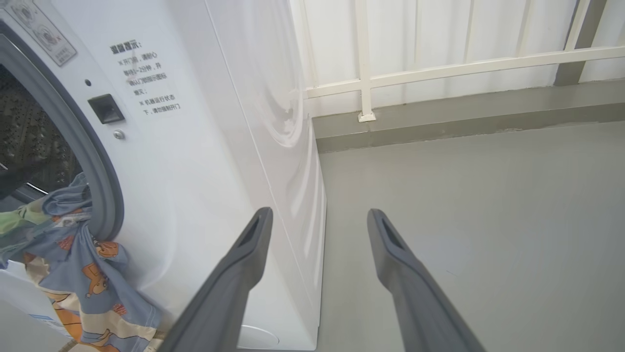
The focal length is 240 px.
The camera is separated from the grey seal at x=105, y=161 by 217 mm.
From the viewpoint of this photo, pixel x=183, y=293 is 299 mm away.
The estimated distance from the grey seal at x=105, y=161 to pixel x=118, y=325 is 239 mm.
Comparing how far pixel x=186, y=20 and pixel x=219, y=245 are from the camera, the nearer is pixel x=186, y=20.
